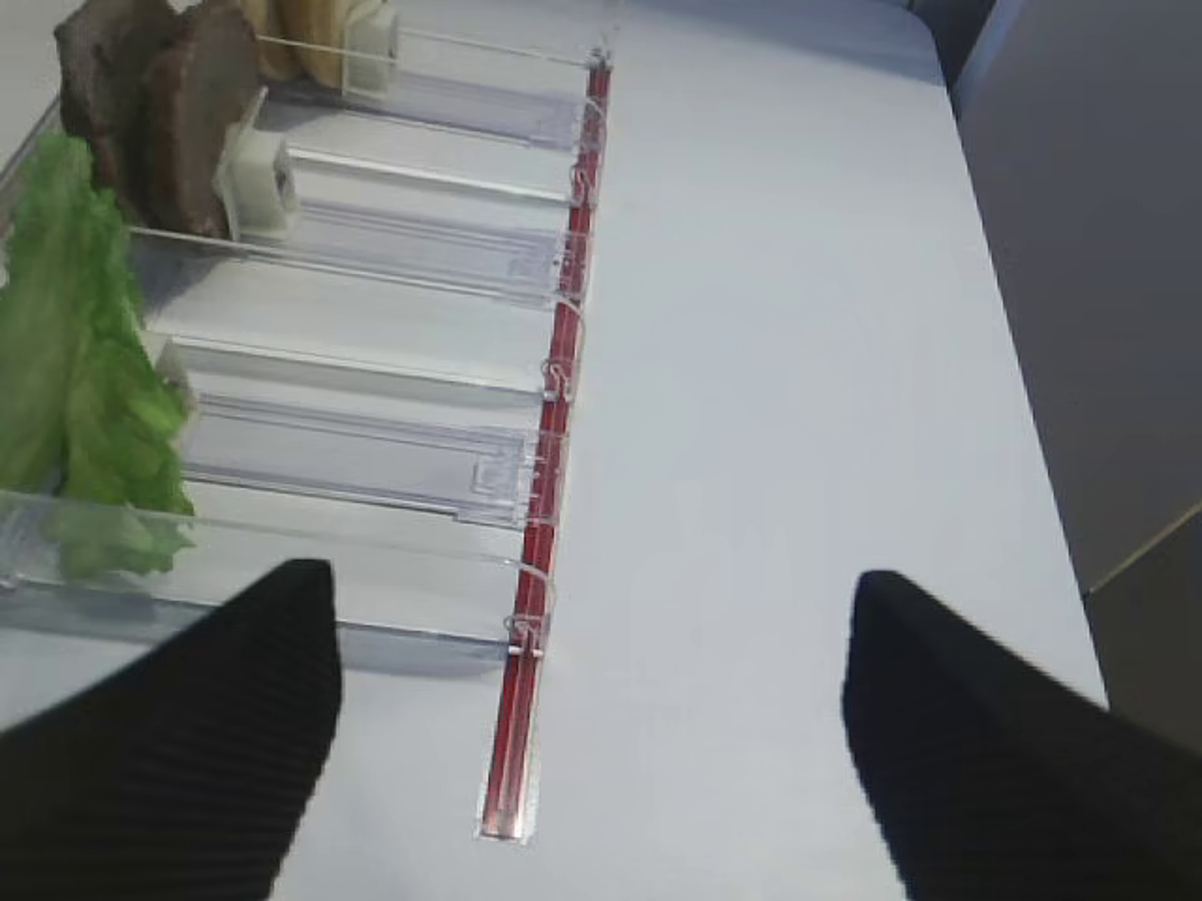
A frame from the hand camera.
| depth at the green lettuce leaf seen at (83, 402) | 26.2 centimetres |
